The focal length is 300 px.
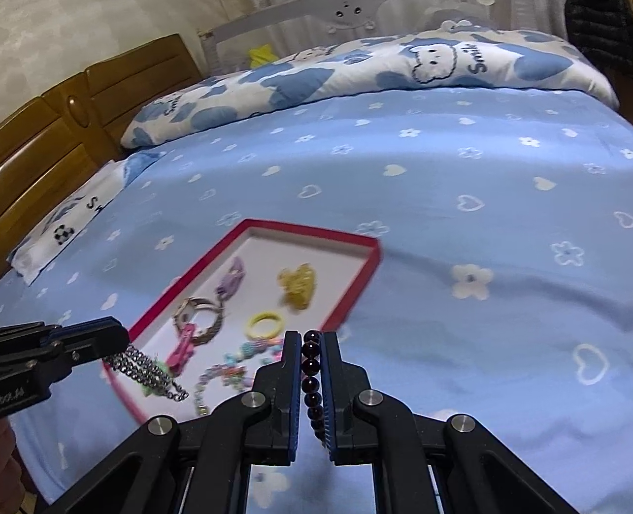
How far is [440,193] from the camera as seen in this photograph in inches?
15.50

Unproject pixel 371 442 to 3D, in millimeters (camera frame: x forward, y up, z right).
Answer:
(65, -47, 14)

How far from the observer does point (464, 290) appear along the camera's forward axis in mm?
267

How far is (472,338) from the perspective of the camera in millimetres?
230

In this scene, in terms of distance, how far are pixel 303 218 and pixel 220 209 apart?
185 mm

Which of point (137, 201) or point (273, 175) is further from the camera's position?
point (137, 201)

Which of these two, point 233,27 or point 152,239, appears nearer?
point 152,239

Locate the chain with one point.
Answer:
[150, 369]

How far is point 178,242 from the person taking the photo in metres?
0.49

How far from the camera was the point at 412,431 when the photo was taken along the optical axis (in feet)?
0.21

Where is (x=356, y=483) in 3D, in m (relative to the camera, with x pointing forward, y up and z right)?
(0.164, -0.155, 0.029)

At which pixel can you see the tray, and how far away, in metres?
(340, 313), 0.275 metres

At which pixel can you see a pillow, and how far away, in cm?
(399, 67), 79.2 cm

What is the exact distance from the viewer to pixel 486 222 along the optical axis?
328mm

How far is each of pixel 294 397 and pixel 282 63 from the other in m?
1.36

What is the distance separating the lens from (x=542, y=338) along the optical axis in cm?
20.2

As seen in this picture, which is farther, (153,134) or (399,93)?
(153,134)

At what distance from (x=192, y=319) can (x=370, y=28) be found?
154.6 centimetres

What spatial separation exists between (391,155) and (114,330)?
494 millimetres

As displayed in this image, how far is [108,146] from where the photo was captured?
1.14 metres

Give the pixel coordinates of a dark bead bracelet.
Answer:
(312,382)
